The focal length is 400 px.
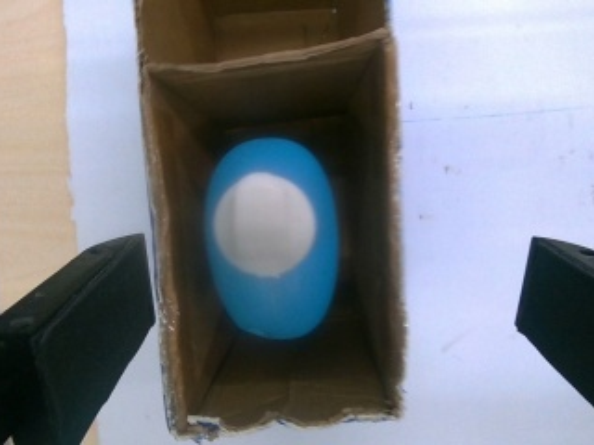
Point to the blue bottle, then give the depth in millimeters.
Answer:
(271, 238), 123 millimeters

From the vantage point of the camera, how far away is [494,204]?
315 millimetres

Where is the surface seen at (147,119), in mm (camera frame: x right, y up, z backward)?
(-58, 40, -154)

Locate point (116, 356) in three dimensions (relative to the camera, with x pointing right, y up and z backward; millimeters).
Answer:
(-36, -27, -80)

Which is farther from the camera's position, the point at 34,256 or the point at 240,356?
the point at 34,256

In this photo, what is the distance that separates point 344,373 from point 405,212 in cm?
15.6

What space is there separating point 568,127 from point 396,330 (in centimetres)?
26.0

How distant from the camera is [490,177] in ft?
1.032

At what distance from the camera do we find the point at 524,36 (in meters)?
0.314

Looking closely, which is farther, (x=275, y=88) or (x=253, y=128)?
(x=253, y=128)

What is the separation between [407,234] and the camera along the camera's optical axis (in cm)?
31.6

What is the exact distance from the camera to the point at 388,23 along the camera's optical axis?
0.500ft

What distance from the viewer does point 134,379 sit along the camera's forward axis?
0.319m

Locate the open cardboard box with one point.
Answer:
(379, 214)

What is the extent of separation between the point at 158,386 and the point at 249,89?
25.0cm

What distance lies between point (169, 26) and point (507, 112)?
10.13 inches

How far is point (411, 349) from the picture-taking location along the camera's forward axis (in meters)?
0.319

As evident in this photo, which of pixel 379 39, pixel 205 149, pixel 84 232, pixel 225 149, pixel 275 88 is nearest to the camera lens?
pixel 379 39

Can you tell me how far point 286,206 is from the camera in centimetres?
12.2
